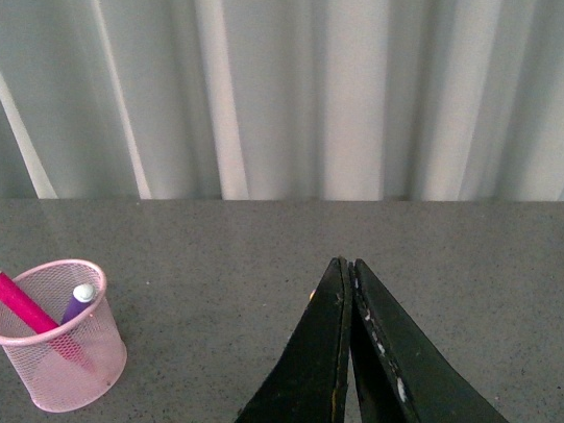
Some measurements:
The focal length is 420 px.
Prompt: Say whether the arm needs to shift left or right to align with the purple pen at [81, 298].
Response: left

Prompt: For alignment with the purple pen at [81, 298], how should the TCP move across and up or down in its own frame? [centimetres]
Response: 17.7 left, 16.6 down

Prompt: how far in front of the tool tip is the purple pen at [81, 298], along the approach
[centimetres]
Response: 14.9

